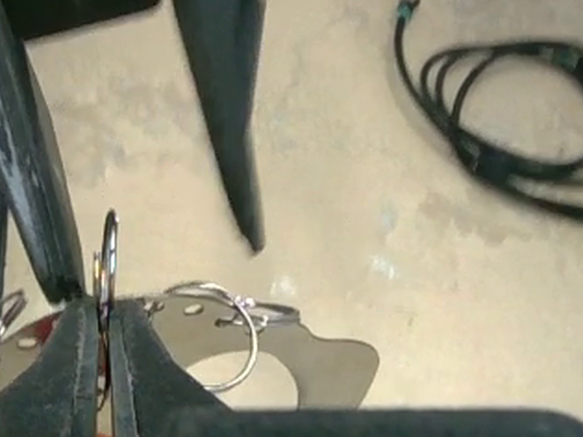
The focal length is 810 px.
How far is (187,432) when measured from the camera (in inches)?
1.49

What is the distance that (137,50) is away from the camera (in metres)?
0.641

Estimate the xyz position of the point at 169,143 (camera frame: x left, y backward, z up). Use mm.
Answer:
(90, -588, 55)

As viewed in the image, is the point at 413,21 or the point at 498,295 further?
the point at 413,21

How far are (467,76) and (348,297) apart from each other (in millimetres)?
234

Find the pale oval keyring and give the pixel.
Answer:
(324, 367)

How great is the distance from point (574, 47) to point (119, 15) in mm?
580

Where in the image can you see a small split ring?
(110,243)

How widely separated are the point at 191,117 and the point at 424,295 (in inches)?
8.21

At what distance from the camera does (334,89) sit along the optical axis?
650mm

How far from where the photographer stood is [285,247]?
552mm

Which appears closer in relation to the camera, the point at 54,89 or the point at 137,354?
the point at 137,354

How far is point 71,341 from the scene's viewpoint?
111 mm

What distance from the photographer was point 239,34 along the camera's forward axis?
0.492 feet

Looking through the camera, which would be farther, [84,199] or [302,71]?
[302,71]

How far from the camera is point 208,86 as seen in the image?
5.90 inches

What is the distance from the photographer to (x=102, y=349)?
0.114m

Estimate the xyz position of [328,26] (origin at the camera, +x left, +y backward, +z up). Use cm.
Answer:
(-3.0, -69.6, 16.4)

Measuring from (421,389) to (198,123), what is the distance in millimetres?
242
